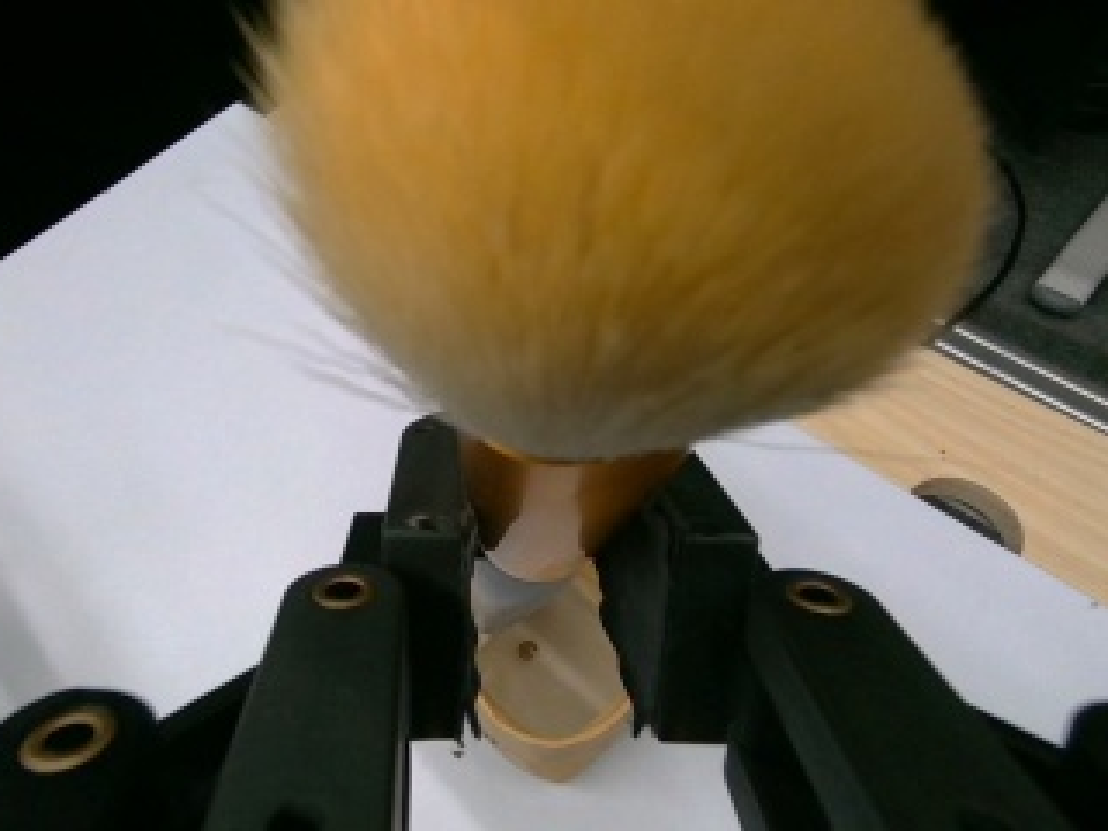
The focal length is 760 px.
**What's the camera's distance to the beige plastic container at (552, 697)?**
Seen from the camera, the beige plastic container at (552, 697) lies at a depth of 0.299 m.

